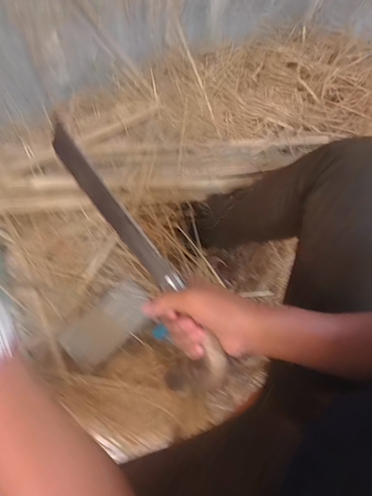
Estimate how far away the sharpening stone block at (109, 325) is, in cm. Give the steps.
Opposite edges: (70, 357), (146, 292)
True size parallel to the image plane ≈ 23.6 cm
Size in the image = √((146 - 70)² + (357 - 292)²) = 100 px
Focal length ≈ 320 px
Distance = focal length · true size / size in the image = 320 · 23.6 / 100 = 75.5 cm
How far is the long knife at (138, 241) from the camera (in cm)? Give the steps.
Opposite edges: (56, 120), (186, 384)
True size parallel to the image plane ≈ 35.9 cm
Size in the image = √((186 - 56)² + (384 - 120)²) = 294 px
Distance = focal length · true size / size in the image = 320 · 35.9 / 294 = 39.1 cm
